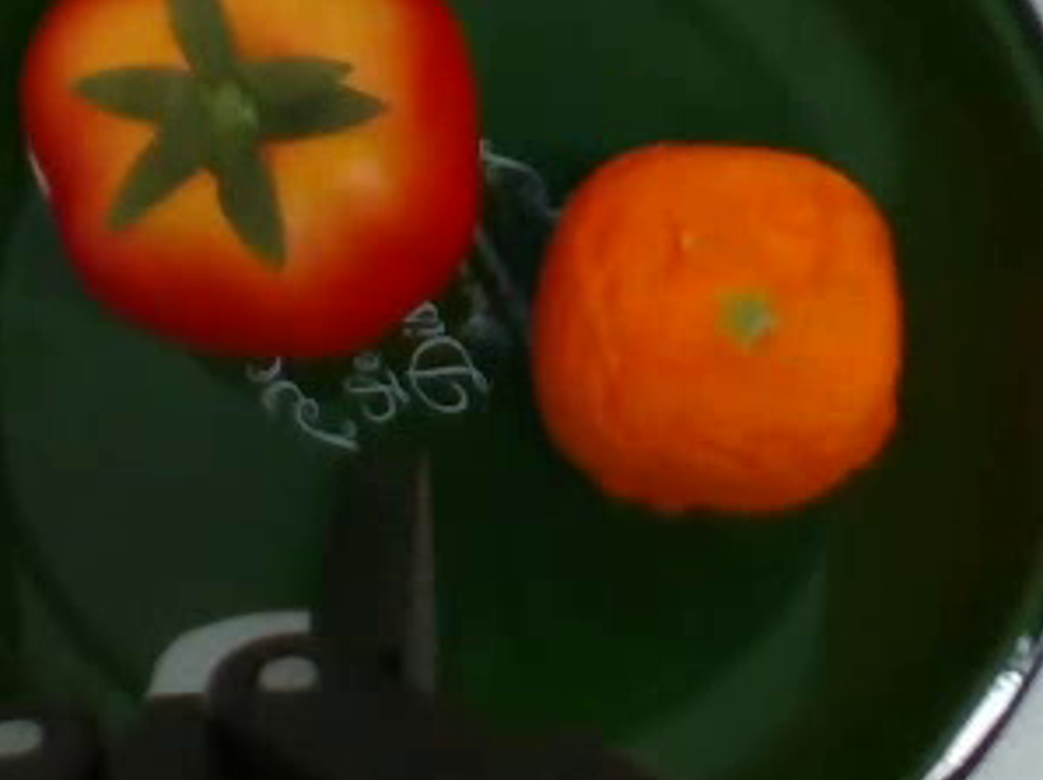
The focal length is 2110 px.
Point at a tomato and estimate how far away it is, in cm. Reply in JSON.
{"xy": [246, 89], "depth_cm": 31.2}
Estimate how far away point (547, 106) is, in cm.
37.3
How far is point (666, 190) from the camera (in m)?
0.321
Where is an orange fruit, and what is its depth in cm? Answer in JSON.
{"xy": [722, 313], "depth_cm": 31.6}
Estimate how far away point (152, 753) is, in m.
0.132
